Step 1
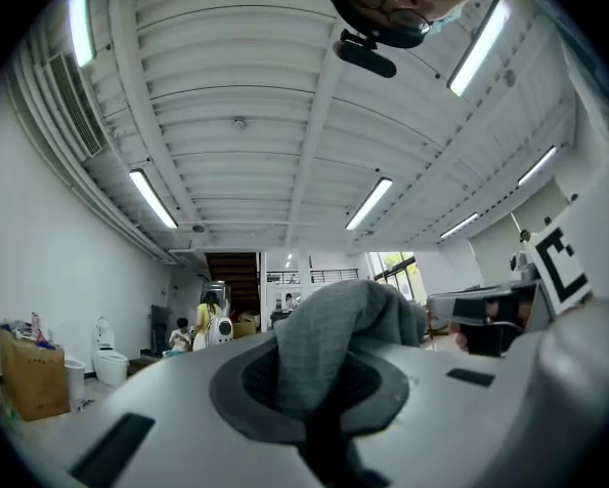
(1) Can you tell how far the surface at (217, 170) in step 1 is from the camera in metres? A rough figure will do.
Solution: The camera is 1.8 metres from the surface at (217, 170) in step 1.
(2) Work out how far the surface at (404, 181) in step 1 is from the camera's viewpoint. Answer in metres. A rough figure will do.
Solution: Close to 2.2 metres.
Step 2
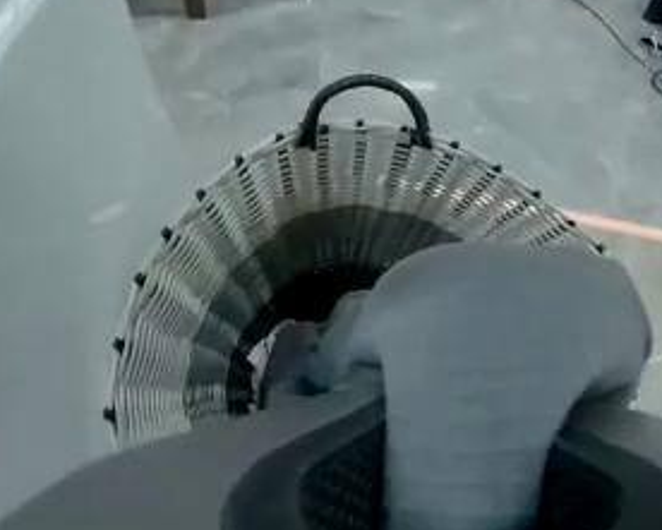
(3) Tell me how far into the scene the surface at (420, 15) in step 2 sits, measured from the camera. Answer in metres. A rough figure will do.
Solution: Roughly 1.1 metres.
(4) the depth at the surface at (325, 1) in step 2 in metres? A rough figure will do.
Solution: Roughly 1.1 metres.
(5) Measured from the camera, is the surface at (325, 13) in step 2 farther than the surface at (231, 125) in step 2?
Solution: Yes.
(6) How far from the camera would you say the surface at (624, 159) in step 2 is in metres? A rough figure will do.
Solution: 0.8 metres, roughly.
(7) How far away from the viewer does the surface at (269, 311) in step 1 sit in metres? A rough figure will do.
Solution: 4.0 metres.
